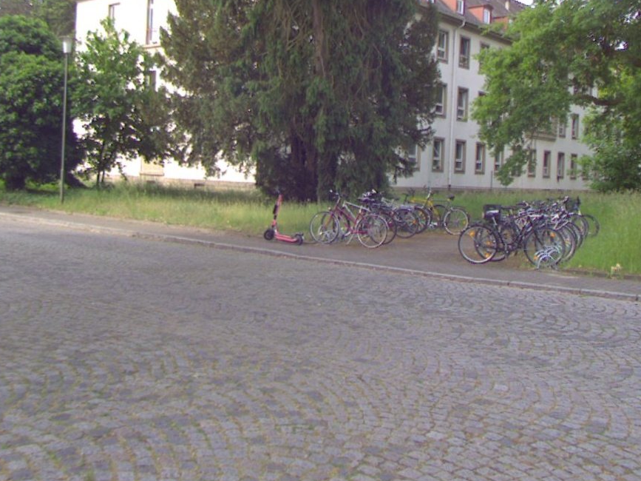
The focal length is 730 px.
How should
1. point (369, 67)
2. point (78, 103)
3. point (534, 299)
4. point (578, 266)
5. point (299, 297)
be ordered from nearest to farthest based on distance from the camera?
point (299, 297), point (534, 299), point (578, 266), point (369, 67), point (78, 103)

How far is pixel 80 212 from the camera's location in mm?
22032

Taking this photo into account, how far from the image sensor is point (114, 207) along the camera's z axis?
21987 mm

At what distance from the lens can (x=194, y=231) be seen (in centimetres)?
1813

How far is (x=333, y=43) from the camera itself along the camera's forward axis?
24.2 meters

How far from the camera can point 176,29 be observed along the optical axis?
21885mm

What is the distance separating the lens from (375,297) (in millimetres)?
8879

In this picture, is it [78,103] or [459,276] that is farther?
[78,103]

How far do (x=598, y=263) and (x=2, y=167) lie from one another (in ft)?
70.4

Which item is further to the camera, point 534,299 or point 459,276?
point 459,276

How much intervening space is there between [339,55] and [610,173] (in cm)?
2598

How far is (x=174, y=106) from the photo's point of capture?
22944 mm

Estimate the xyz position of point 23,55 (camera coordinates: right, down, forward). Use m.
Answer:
(-10.83, -6.49, 25.72)

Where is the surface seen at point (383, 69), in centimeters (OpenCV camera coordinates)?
(191, -504, 2239)

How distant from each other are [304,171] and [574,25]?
15203 mm

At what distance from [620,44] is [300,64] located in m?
17.0

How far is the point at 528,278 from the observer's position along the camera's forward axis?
11838mm

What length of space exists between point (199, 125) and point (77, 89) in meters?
5.03

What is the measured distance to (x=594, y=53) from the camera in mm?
32440

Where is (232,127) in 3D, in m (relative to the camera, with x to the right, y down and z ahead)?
(-2.75, -3.37, 22.47)

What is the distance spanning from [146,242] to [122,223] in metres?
5.17

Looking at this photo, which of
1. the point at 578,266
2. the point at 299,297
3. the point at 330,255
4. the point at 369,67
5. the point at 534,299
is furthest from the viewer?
the point at 369,67

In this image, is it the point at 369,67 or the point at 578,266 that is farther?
the point at 369,67
